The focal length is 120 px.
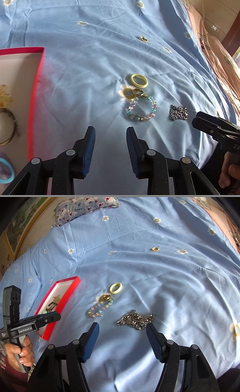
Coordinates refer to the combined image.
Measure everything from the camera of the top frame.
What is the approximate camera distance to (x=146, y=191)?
0.396 ft

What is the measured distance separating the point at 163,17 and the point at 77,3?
0.476m

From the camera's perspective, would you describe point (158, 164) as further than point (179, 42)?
No

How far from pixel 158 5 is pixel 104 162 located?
30.66 inches

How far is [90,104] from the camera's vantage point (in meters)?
0.183

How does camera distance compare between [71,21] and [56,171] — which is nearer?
[56,171]

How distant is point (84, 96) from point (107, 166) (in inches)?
4.51

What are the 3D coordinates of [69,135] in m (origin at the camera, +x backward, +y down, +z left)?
(-0.144, 0.051, 0.067)

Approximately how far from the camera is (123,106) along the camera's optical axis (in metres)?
0.202

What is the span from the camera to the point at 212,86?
1.565ft

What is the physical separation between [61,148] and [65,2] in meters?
0.496

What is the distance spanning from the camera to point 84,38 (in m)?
0.271

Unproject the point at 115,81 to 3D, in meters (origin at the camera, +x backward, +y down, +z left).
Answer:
(-0.235, -0.031, 0.009)

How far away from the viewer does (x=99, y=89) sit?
210 mm

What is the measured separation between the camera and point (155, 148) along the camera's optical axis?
16.3 centimetres

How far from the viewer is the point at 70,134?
0.475ft

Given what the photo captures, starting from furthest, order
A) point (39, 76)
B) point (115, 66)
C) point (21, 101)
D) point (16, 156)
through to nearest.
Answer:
point (115, 66)
point (39, 76)
point (21, 101)
point (16, 156)

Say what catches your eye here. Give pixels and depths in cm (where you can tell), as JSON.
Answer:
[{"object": "red box", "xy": [35, 80], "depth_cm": 14.7}, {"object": "silver chain", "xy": [178, 112]}, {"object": "yellow ring", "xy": [139, 80]}, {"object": "pink sheet", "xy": [218, 56]}, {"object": "pastel bead bracelet", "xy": [139, 109]}]
